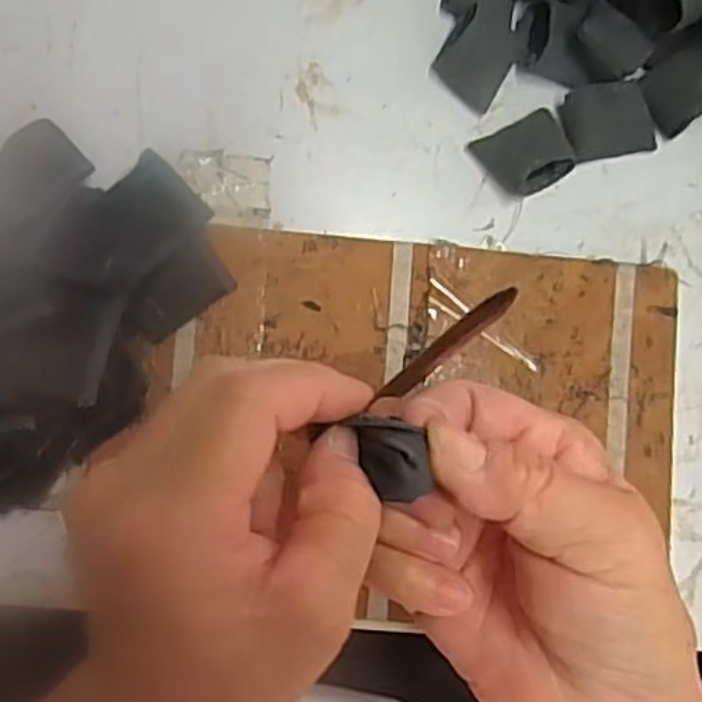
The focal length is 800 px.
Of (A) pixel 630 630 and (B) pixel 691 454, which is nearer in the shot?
(A) pixel 630 630

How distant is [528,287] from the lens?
0.399 meters

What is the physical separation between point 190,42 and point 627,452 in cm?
29.3

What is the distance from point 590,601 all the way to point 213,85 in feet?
1.011

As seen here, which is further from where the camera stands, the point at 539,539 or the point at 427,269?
the point at 427,269

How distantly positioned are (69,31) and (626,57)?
0.894 feet

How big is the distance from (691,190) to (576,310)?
0.096 metres

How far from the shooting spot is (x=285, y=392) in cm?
18.0

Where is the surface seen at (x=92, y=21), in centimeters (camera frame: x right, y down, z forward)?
(-13.1, -16.5, 40.1)

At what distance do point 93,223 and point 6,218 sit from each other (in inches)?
1.72

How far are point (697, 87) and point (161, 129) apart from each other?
0.263 meters

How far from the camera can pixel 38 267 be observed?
1.131 ft

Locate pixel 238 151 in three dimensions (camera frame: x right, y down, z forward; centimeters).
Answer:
(-5.7, -9.9, 40.1)

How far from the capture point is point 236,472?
0.560 feet

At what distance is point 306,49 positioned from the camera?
41.4 cm

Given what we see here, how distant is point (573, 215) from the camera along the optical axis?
1.378 feet

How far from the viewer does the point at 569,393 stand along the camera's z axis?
0.394 metres

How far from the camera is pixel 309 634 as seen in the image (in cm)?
18.2

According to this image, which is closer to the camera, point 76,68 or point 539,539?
point 539,539

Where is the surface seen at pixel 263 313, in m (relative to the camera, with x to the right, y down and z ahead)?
(-0.042, -0.017, 0.378)

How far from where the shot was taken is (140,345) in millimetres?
358
